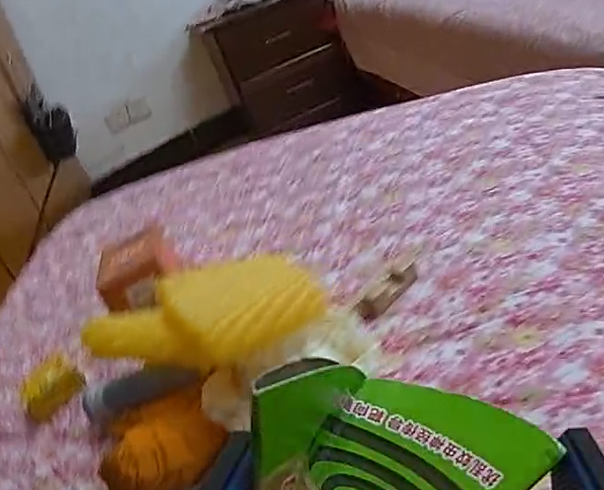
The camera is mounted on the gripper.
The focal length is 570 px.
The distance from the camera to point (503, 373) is 21.7 cm.
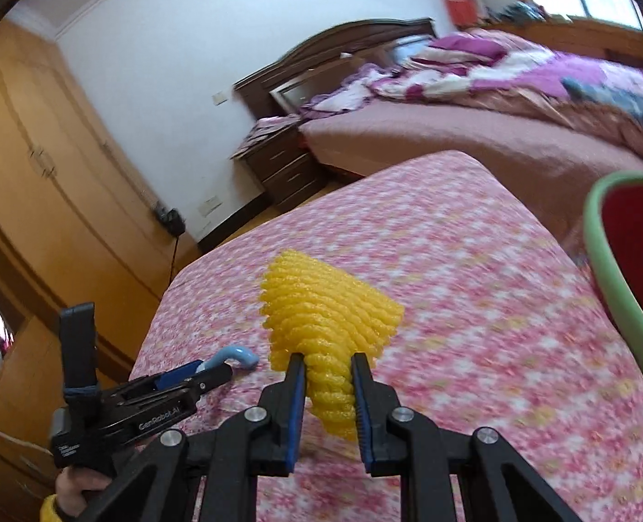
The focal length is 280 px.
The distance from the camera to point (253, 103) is 183.1 cm.
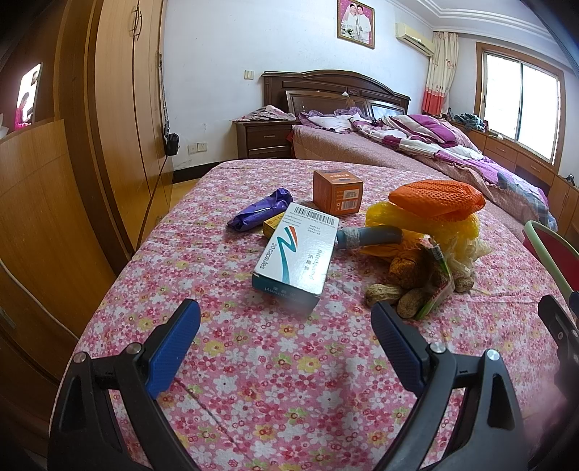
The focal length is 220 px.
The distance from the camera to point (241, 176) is 38.0 cm.
